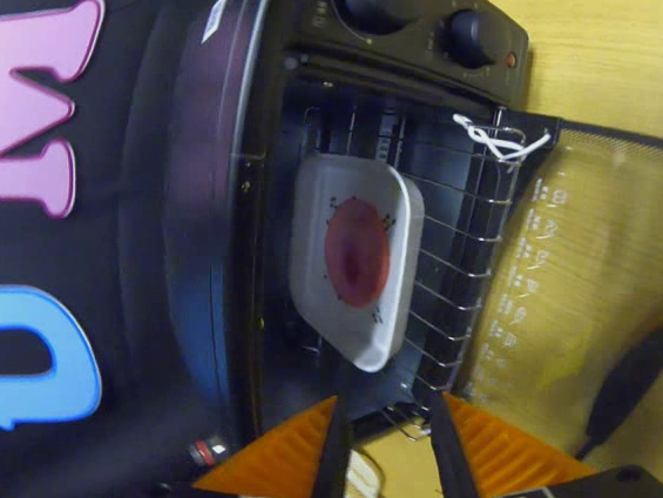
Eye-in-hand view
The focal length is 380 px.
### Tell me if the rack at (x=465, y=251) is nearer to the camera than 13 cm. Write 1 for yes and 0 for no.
0

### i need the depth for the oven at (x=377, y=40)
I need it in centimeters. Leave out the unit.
13.7

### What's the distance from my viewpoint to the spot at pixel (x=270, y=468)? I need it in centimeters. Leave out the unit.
9.2

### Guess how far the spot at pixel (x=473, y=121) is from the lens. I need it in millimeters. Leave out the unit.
204

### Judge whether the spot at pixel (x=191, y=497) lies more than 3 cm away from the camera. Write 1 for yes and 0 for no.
1

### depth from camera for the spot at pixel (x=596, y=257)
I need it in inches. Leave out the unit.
8.1

